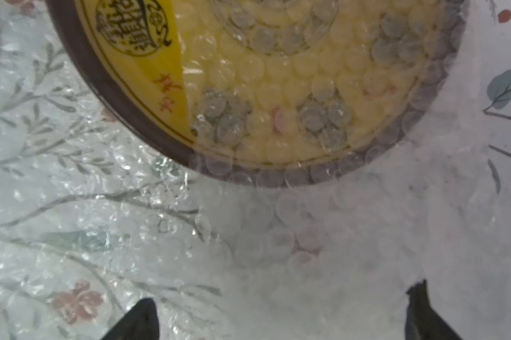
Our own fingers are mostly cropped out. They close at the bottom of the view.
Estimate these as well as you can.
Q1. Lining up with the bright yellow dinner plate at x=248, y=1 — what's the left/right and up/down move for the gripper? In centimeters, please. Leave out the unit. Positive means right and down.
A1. [-1.5, -7.5]

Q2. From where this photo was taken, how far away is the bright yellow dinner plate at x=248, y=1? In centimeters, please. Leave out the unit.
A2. 12.8

